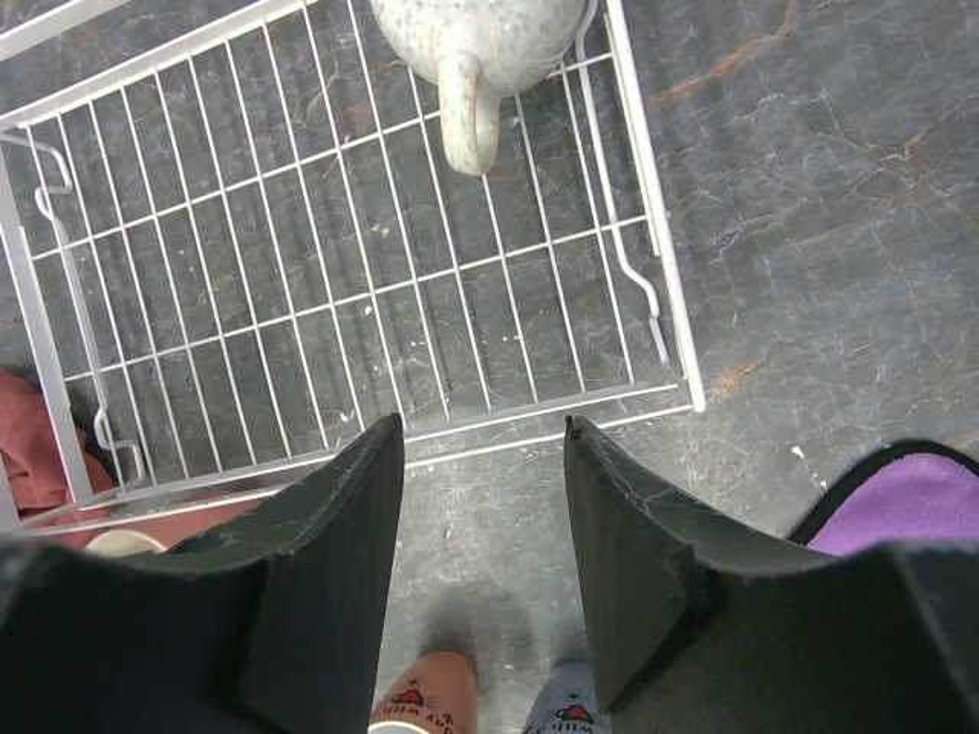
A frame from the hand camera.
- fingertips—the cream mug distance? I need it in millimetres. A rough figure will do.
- The cream mug lies roughly 171 millimeters from the fingertips.
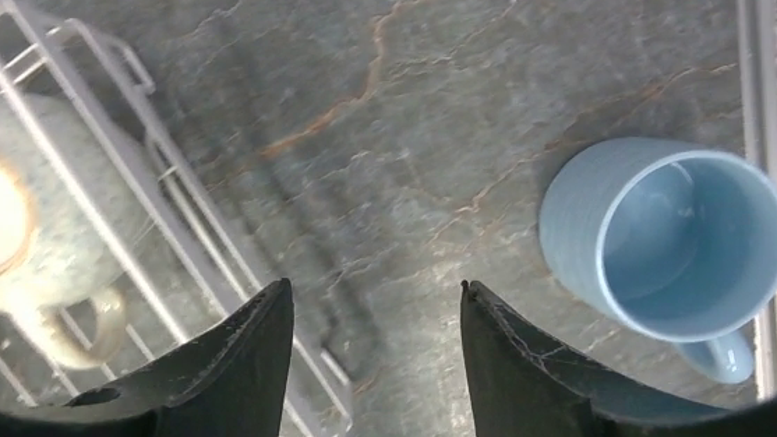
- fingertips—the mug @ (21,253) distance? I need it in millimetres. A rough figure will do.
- The mug @ (21,253) lies roughly 152 millimeters from the fingertips.
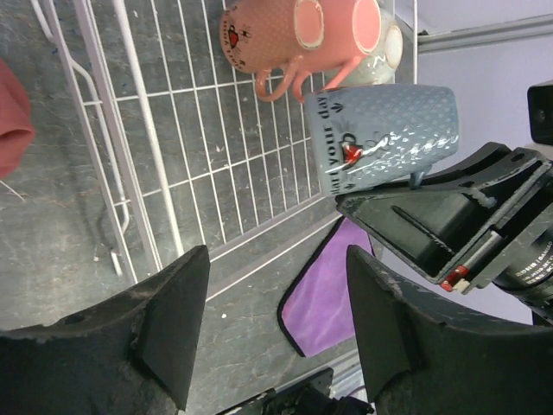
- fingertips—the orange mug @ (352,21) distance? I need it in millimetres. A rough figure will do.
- The orange mug @ (352,21) lies roughly 272 millimeters from the fingertips.
